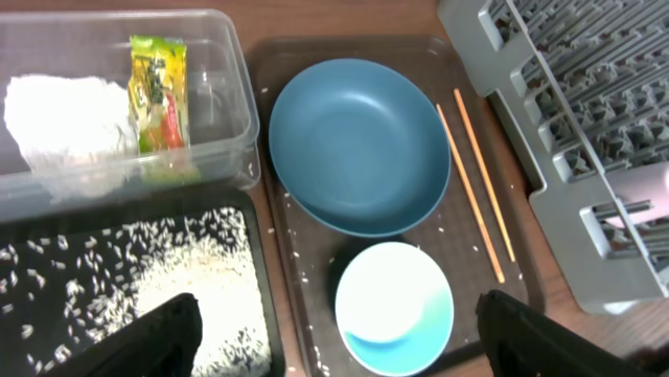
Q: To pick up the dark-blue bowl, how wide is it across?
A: The estimated width of the dark-blue bowl is 198 millimetres.
